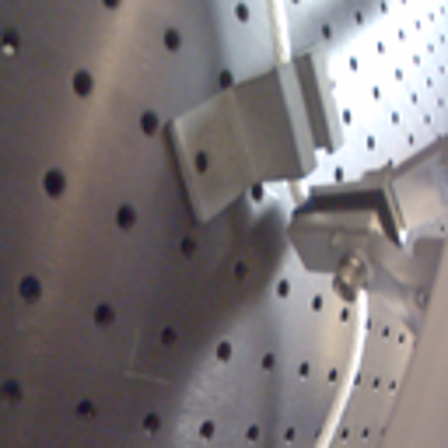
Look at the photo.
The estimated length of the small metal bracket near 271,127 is two inches.
